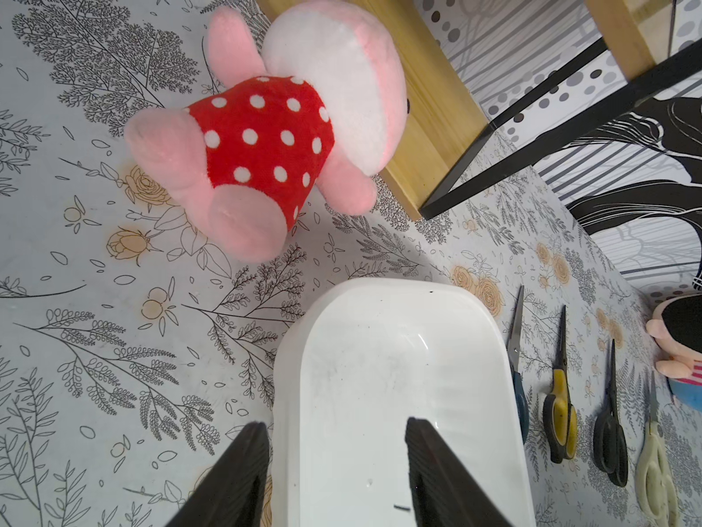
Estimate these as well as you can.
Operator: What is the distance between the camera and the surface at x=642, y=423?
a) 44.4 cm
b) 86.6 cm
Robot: a
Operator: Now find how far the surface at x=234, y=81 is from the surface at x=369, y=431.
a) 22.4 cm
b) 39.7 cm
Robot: a
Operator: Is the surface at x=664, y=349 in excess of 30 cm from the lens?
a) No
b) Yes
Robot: b
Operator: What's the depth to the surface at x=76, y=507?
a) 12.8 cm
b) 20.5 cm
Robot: a
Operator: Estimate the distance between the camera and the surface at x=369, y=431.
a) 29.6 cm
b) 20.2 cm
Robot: b
